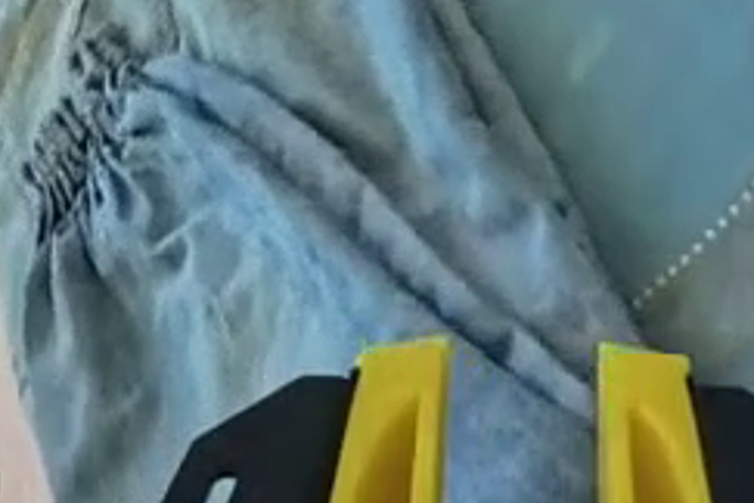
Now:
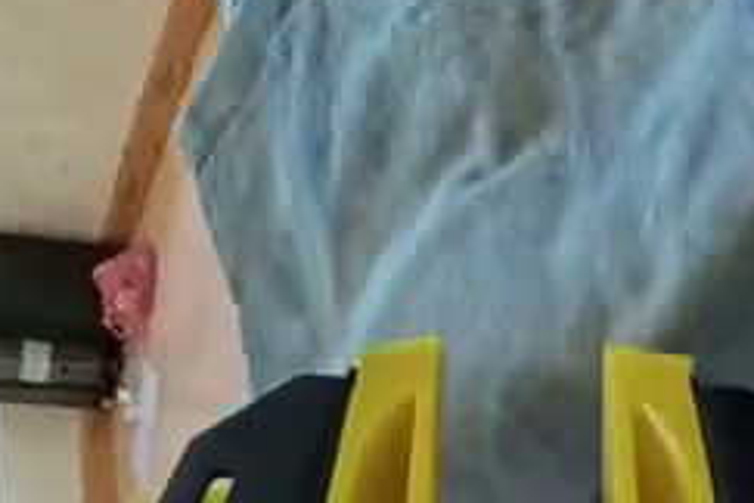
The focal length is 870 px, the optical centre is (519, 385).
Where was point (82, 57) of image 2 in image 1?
out of view
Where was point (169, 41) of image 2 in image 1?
out of view
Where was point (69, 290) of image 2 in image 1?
out of view
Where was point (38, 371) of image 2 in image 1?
out of view
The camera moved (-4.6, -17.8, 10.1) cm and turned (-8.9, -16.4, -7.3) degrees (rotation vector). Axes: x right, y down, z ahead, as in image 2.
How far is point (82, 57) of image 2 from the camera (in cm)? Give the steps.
Match in image 1: out of view, so can't triangulate
Depth ≈ 272.7 cm
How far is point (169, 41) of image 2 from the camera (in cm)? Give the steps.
Match in image 1: out of view, so can't triangulate
Depth ≈ 280.0 cm
